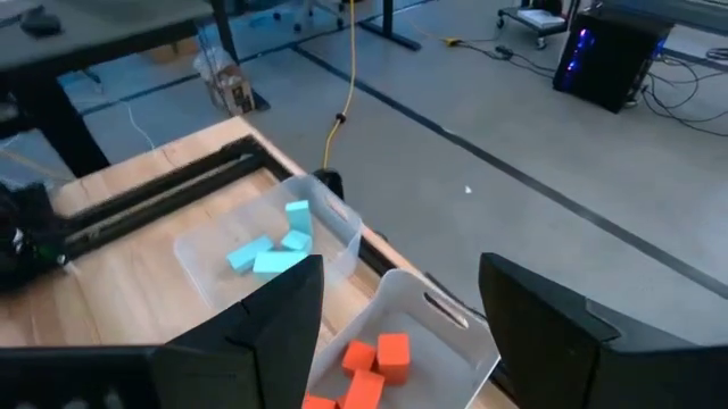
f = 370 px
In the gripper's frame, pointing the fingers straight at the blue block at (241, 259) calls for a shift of 18.7 centimetres left and 18.9 centimetres down.
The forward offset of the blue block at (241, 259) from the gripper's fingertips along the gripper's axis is 34.6 centimetres.
